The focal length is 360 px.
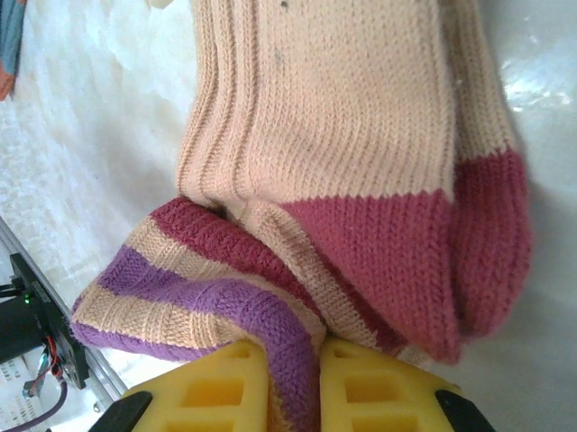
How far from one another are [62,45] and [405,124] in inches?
7.81

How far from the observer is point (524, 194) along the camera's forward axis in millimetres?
60

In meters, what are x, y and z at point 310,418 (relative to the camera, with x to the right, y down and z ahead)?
(0.004, 0.039, 0.069)

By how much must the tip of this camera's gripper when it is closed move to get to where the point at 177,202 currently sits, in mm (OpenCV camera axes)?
(-33, -40, 11)

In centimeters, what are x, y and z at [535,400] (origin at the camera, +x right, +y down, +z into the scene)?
(5.1, 3.7, 7.3)

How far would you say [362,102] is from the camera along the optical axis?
66mm

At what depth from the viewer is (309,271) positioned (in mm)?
80

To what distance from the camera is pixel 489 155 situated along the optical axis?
0.202 feet

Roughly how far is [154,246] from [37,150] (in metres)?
0.234

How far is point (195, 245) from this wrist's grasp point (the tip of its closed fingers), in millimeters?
39

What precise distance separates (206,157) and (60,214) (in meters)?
0.234

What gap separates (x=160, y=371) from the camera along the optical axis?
21.7cm

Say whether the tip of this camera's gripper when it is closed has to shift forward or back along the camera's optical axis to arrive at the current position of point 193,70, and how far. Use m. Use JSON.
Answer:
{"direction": "forward", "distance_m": 0.024}

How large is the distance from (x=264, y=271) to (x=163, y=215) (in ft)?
0.119

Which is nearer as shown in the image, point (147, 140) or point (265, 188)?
point (265, 188)

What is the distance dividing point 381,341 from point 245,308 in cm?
3.1

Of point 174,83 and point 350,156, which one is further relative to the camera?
point 174,83

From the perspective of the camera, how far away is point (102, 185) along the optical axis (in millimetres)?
199

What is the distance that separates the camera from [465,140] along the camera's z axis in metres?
0.063

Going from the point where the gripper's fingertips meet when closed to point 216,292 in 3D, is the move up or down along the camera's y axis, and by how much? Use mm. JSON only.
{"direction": "up", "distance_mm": 19}

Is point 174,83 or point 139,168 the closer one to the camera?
point 174,83

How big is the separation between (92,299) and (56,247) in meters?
0.261

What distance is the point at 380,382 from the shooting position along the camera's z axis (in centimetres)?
7.1

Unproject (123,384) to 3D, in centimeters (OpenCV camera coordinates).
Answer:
(-13.2, 13.3, 28.3)

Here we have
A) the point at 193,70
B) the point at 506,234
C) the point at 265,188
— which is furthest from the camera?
the point at 193,70

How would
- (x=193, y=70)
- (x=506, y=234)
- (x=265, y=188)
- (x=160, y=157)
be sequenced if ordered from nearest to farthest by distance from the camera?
(x=506, y=234), (x=265, y=188), (x=193, y=70), (x=160, y=157)

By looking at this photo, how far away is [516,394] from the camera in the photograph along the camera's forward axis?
0.247ft
